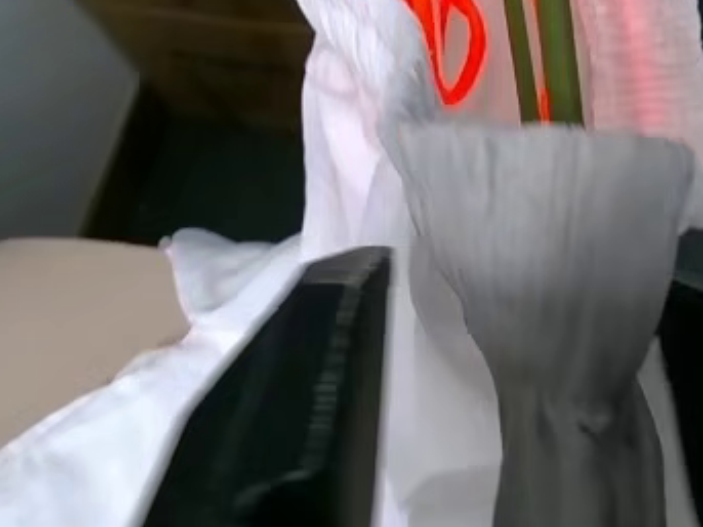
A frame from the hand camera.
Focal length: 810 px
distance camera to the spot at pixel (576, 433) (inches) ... 3
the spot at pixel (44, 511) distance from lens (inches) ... 13
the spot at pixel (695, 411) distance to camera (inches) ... 3
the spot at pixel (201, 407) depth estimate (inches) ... 3
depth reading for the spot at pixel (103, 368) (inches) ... 14
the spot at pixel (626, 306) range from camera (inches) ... 3
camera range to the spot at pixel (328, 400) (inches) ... 3
